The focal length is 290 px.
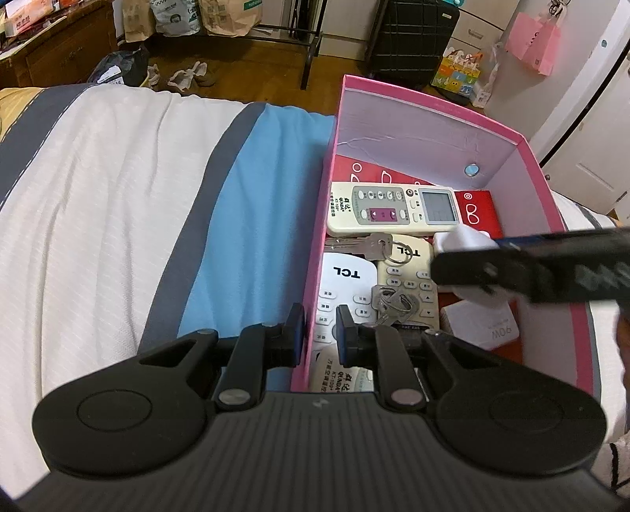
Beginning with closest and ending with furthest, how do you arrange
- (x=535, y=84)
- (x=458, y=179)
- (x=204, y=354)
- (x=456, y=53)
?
(x=204, y=354) < (x=458, y=179) < (x=535, y=84) < (x=456, y=53)

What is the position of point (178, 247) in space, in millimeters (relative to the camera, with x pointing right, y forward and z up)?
(-119, 234, -5)

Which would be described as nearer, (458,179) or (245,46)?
(458,179)

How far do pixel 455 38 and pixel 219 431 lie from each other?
5.788ft

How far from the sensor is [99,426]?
40mm

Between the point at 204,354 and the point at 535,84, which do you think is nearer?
the point at 204,354

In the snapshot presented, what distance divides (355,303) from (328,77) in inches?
50.46

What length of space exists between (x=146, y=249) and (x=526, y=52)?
155.9cm

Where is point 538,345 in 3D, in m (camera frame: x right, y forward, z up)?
(0.187, 0.185, -0.088)

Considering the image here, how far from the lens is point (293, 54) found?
129.2 centimetres

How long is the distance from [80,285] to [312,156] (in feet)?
0.889

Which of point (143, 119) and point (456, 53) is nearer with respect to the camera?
point (143, 119)

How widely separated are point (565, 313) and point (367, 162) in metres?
0.235

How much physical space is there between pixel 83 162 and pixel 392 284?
361 millimetres

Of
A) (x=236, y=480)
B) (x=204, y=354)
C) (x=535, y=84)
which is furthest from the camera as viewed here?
(x=535, y=84)

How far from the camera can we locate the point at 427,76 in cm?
123.2

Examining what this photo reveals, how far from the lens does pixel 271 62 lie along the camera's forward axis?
121.2cm

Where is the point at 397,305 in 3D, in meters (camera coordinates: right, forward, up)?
(0.061, 0.213, -0.049)

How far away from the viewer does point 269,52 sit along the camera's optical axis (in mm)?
1264

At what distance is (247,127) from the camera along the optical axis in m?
0.325

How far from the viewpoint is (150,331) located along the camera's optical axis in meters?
0.193

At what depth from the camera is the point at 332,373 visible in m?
0.168

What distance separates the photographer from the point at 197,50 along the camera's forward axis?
1187 millimetres
